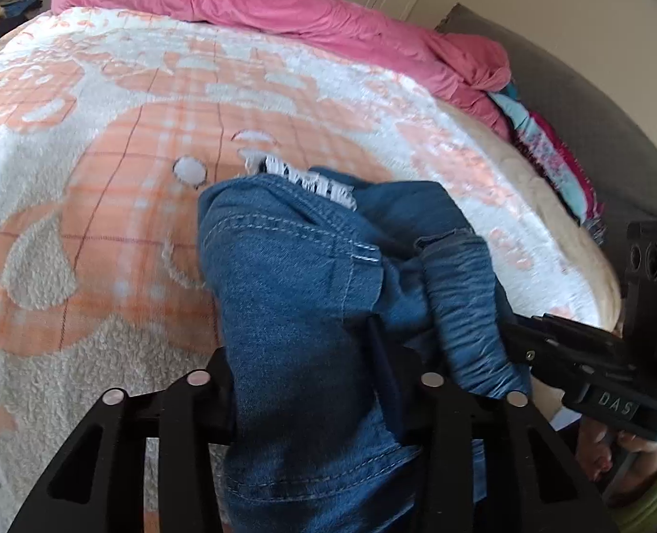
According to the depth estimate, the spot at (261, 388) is 3.4 inches from the camera.
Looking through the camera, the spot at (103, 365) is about 3.6 inches away.
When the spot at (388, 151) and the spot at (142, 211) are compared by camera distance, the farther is the spot at (388, 151).
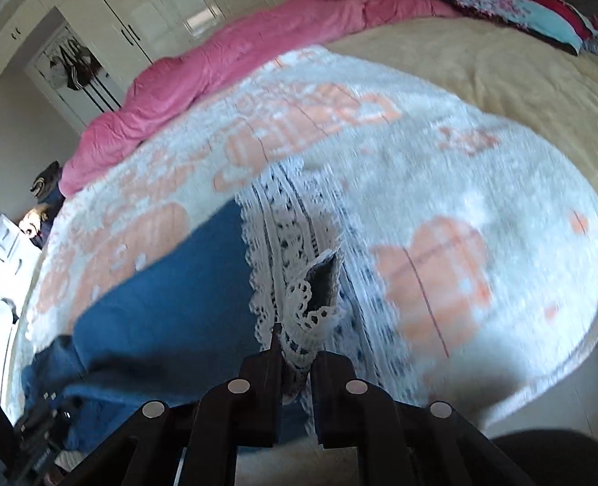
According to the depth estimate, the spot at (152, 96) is 27.7 inches from the camera.
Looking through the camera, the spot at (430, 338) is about 5.6 inches away.
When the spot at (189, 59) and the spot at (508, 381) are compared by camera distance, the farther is the spot at (189, 59).
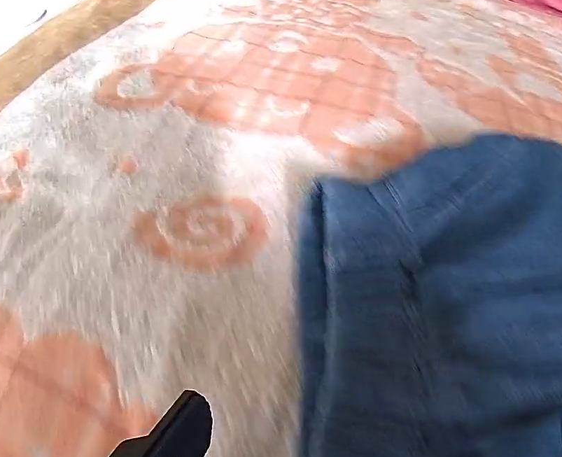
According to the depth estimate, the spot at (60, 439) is 5.8 inches from the camera.
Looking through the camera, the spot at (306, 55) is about 13.9 inches away.
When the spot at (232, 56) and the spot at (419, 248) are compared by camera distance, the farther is the spot at (232, 56).
